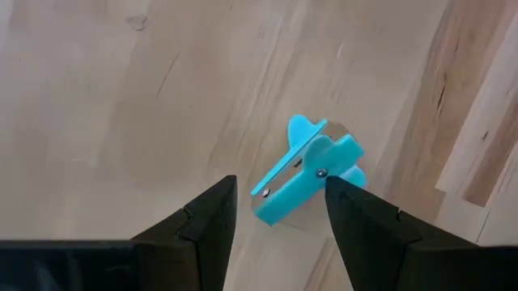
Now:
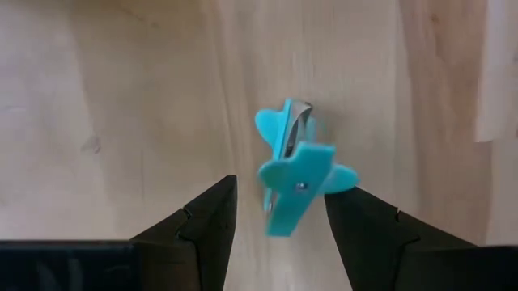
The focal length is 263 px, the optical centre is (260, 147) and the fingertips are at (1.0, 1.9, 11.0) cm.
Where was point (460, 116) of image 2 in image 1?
[433, 161]
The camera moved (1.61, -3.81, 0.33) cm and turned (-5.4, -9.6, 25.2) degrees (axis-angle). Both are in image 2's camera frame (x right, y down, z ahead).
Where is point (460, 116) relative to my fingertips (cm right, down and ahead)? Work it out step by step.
Same point in image 1: (433, 161)
Lens distortion: small
Corrected for the turn = (433, 161) rotated by (5.4, 9.6, -25.2) degrees = (488, 40)
Disparity in y = 40 - 116 = -76 px
Pixels from centre = 40 - 147 = -107 px
Depth = (focal length · move down - pixels from centre · move ahead) / disparity = (263 · (-3.81) - (-107) · 0.33) / (-76) = (-1002.03 - (-35.31)) / (-76) = -966.72 / (-76) = 12.7 cm
Right of the camera = (x - centre x) · depth / focal length = (460 - 260) · 12.7 / 263 = 9.7 cm
Down from the camera = (y - centre y) · depth / focal length = (116 - 147) · 12.7 / 263 = -1.5 cm
Offset = (right, down, depth) - fingertips = (9.7, -1.5, 12.7) - (1.0, 1.9, 11.0) = (8.7, -3.4, 1.7) cm
Would closing now pinch that exact spot? no
